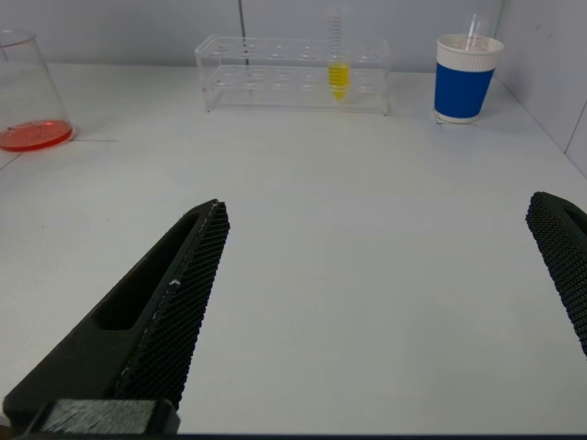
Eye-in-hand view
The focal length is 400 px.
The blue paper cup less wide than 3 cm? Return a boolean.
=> false
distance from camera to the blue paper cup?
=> 45.2 cm
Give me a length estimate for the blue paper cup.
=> 8.9 cm
